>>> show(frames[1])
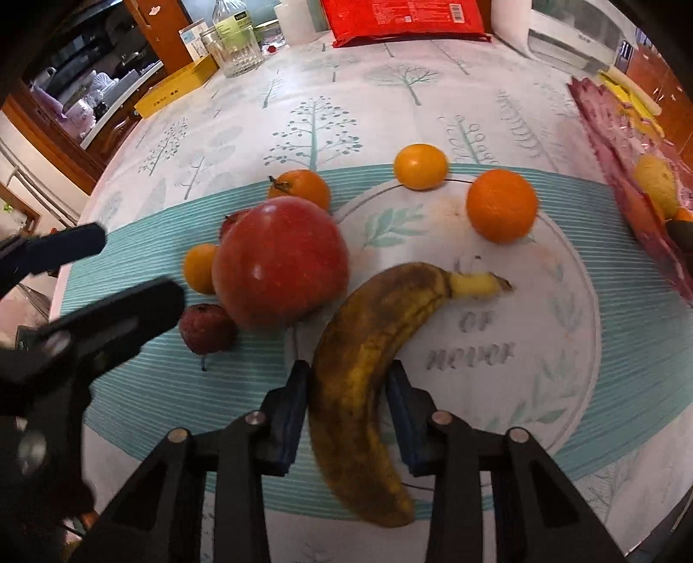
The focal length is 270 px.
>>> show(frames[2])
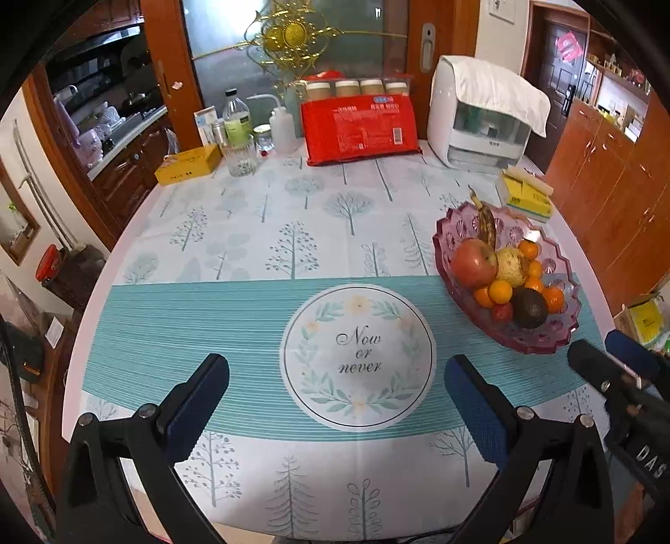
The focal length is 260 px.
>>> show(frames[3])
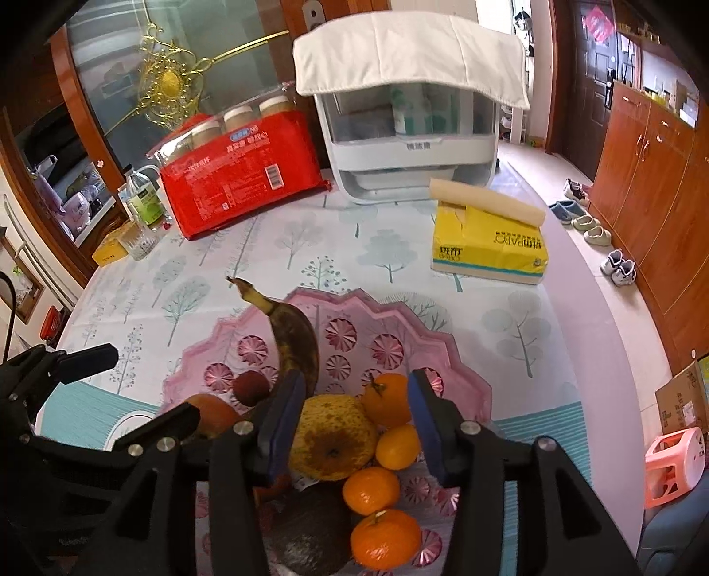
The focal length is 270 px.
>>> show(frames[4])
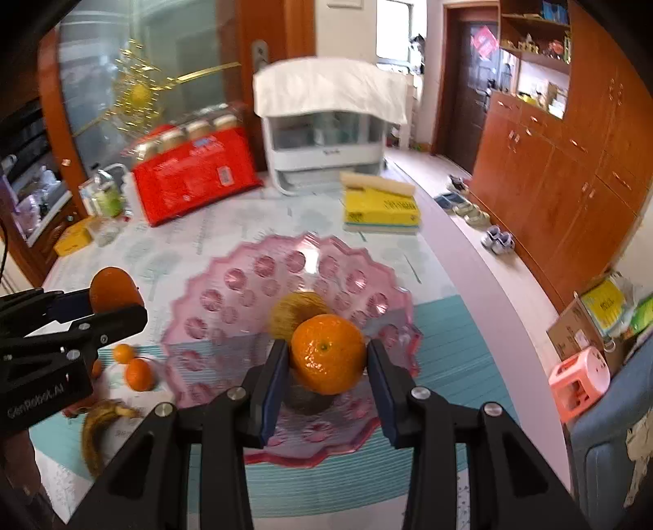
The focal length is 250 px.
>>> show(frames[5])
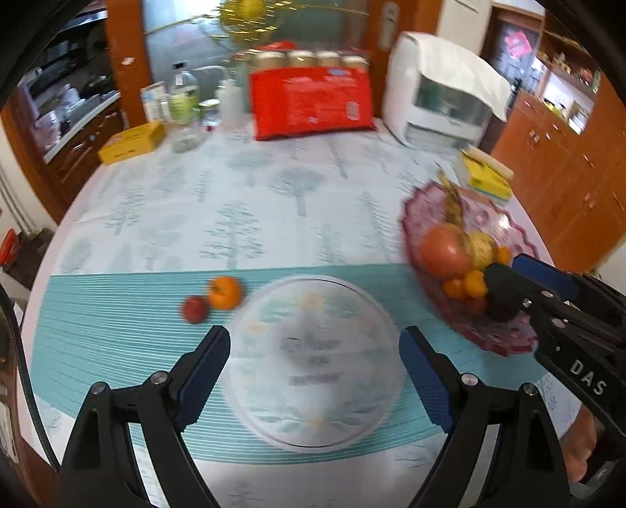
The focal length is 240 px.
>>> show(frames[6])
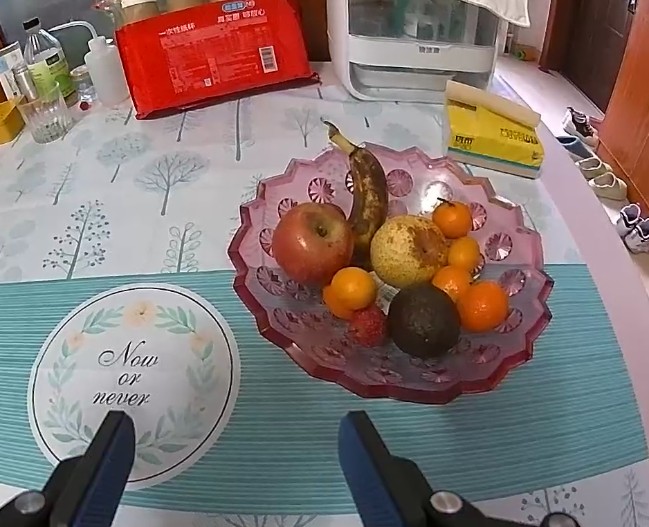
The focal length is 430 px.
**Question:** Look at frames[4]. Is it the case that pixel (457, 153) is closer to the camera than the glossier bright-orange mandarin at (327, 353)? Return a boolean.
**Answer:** false

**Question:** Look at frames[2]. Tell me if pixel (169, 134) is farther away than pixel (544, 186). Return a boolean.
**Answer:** true

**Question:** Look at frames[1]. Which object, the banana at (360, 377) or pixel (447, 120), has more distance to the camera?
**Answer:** pixel (447, 120)

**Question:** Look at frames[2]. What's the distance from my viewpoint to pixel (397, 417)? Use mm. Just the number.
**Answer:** 269

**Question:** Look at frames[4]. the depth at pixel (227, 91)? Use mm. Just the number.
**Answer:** 482

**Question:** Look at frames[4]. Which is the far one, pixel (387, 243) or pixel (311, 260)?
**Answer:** pixel (387, 243)

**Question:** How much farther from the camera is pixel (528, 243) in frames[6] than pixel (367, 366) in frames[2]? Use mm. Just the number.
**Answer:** 52

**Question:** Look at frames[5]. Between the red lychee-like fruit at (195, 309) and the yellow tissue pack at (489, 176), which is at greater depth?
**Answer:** yellow tissue pack

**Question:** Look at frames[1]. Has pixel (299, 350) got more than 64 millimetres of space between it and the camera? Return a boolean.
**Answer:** true

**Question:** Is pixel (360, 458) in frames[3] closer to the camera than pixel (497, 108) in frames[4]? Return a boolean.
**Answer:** true

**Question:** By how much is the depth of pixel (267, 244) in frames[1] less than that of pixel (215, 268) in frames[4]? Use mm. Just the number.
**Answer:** 202

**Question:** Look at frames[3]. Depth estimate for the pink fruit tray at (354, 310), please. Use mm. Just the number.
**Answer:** 219

